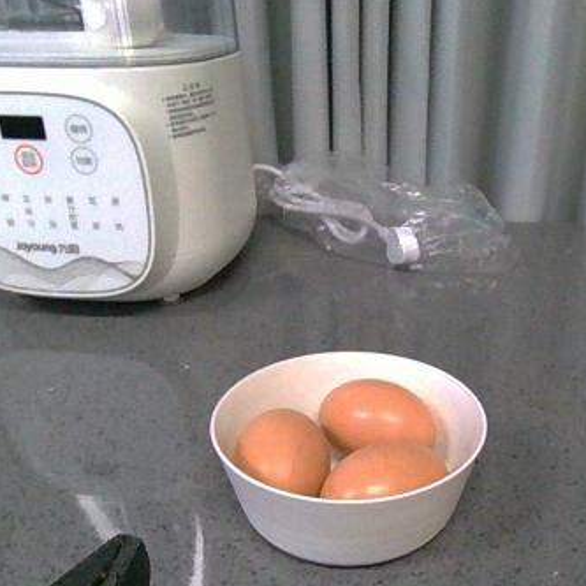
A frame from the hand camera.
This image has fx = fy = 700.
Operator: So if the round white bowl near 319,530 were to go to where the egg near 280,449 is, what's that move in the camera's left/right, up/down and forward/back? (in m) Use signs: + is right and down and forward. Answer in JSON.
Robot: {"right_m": -0.018, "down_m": -0.029, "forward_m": 0.023}
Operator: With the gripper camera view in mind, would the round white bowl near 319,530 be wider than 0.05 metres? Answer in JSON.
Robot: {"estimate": true}
